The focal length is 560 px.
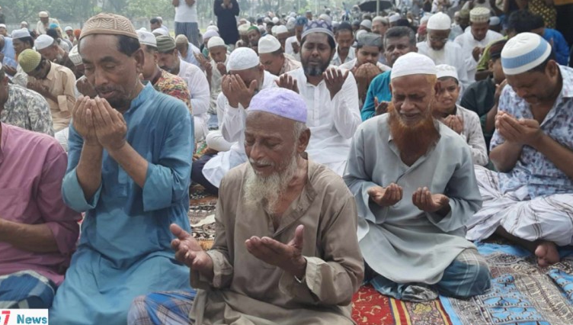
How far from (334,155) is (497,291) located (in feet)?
6.56

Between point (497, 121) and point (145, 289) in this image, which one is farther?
point (497, 121)

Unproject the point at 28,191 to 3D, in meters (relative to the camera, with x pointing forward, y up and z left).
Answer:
(2.76, -0.14, 1.27)

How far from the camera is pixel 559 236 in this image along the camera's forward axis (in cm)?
365

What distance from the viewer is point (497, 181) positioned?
4375 millimetres

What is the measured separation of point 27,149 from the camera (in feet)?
9.27

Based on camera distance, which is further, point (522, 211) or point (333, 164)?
point (333, 164)

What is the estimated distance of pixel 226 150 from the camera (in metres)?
5.80

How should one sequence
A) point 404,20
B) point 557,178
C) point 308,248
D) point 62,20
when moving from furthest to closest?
1. point 62,20
2. point 404,20
3. point 557,178
4. point 308,248

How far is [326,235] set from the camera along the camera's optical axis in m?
2.40

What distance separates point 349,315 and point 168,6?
4016cm

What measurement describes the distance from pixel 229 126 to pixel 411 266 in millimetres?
2147

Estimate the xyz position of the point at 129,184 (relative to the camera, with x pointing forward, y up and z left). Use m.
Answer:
(2.74, -0.11, 0.77)

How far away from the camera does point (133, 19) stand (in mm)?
29234

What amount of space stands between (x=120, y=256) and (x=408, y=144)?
69.8 inches

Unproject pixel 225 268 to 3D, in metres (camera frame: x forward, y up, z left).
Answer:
(2.51, -0.47, 0.27)

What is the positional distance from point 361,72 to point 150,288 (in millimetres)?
4049

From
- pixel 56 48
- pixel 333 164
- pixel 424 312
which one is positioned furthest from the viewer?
pixel 56 48

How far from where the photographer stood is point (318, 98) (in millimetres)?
5110

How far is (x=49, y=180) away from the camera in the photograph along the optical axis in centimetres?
281

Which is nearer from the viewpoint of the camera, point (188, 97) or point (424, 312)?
point (424, 312)

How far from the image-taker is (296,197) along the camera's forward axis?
246 cm

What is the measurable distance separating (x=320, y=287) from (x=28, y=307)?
4.43ft
